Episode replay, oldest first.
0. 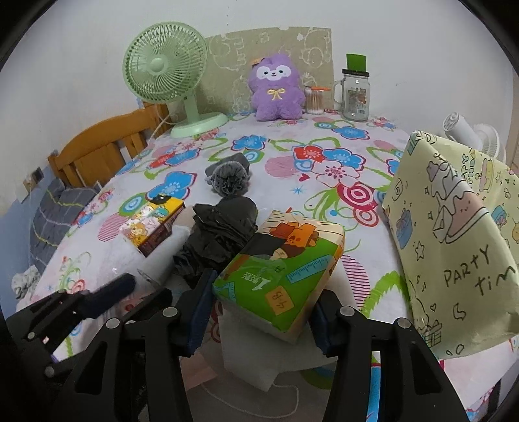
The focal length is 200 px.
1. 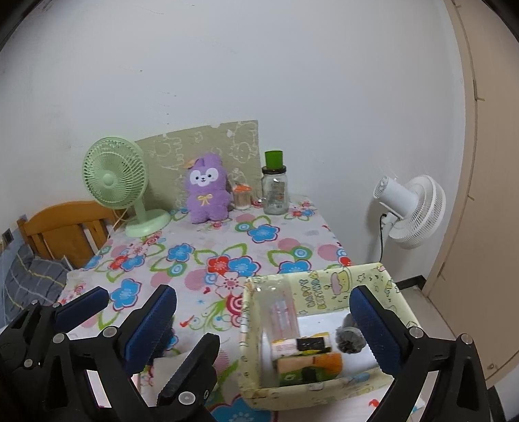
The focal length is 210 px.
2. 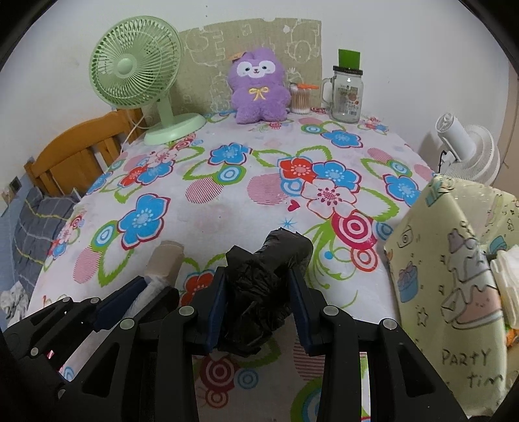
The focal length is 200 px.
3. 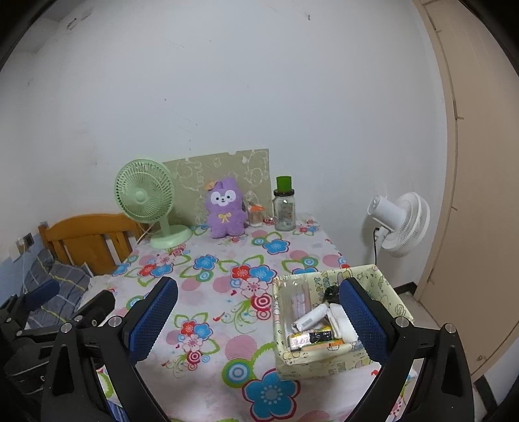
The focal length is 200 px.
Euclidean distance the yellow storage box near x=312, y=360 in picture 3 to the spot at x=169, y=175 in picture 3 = 585 millimeters.
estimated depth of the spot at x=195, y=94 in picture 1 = 601 millimeters.
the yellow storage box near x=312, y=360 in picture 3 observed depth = 184 millimeters.
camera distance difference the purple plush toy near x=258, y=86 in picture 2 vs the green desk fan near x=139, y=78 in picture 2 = 113 millimeters.
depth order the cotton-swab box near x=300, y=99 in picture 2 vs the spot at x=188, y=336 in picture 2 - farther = The cotton-swab box near x=300, y=99 in picture 2.
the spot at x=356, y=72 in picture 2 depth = 308 millimeters.
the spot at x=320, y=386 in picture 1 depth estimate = 124 millimeters.
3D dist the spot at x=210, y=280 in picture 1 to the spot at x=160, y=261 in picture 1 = 162 millimeters.
